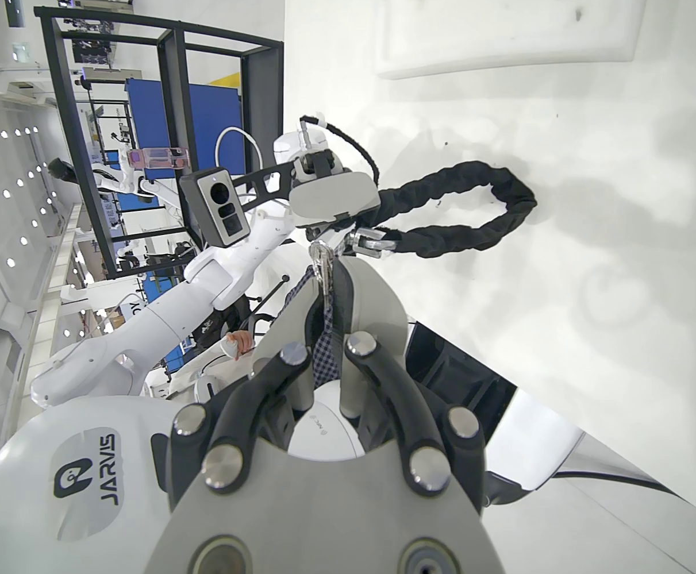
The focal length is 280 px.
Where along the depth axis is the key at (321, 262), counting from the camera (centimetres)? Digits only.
12.1
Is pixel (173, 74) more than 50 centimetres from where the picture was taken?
yes
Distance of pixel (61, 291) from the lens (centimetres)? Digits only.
387.3
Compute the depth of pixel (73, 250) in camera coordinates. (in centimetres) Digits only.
445.3
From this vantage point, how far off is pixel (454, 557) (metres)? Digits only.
0.046
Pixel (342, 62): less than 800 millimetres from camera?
yes
